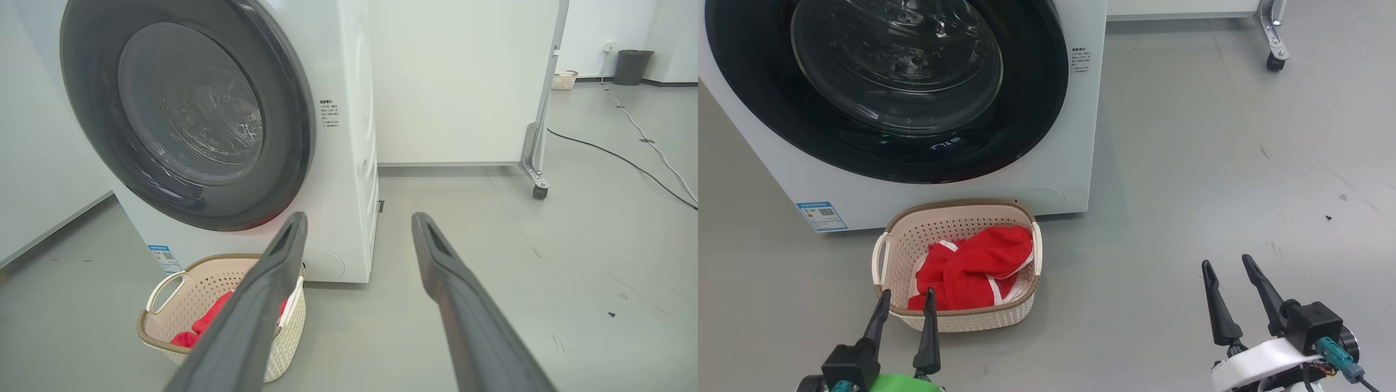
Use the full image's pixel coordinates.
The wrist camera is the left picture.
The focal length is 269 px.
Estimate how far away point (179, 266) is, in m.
0.72
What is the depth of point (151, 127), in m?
0.54
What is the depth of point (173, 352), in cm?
44.8
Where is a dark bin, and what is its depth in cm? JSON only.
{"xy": [633, 66], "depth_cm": 213.2}
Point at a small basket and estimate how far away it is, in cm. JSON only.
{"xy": [564, 80], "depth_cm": 228.8}
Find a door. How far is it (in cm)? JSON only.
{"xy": [187, 113], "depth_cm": 51.7}
